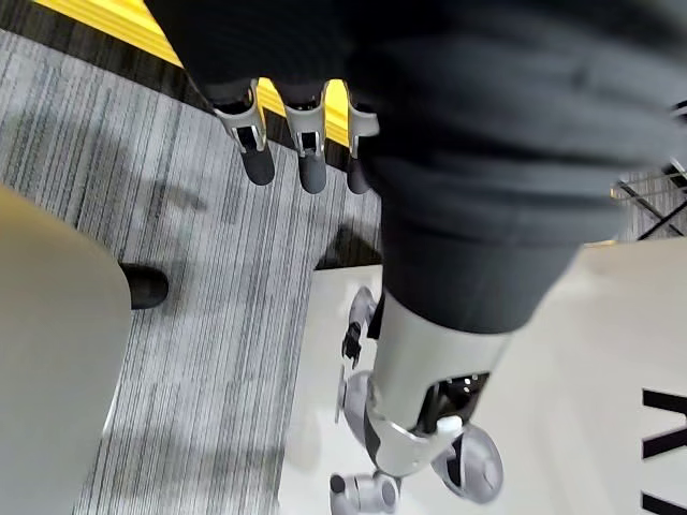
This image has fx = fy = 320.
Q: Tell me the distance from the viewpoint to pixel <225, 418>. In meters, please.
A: 0.575 m
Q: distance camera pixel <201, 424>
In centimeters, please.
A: 55.3 cm
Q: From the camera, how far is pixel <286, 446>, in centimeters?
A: 62.6 cm
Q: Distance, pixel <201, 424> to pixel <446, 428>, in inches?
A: 23.6 in
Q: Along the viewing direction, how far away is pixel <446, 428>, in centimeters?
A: 8.1 cm
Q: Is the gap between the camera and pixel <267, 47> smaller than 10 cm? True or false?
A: true
